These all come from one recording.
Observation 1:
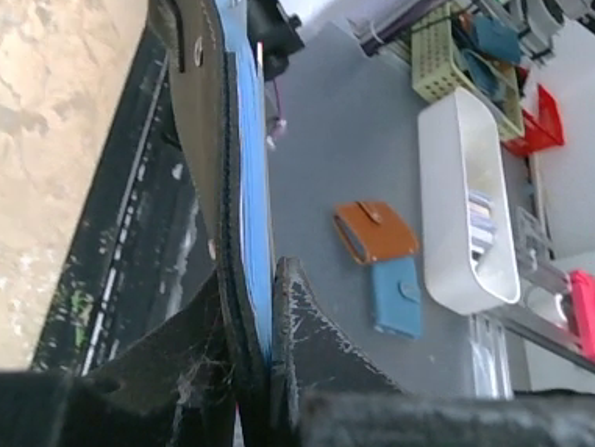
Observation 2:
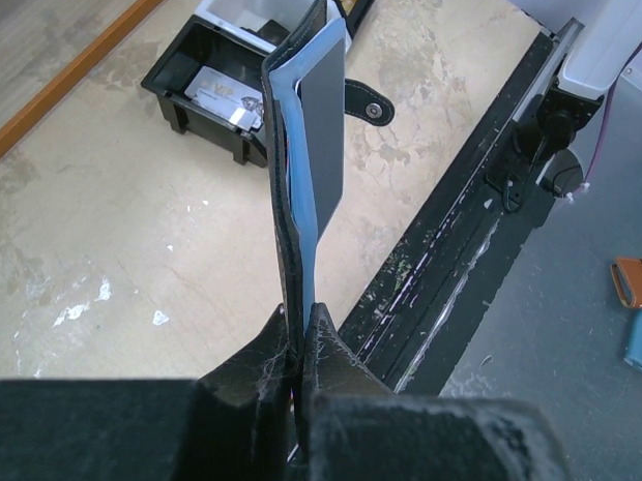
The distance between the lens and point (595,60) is 43.5 centimetres.
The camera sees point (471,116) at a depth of 62.7 centimetres.
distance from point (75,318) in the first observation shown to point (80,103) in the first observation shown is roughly 20.0 centimetres
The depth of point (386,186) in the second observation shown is 56.6 centimetres.
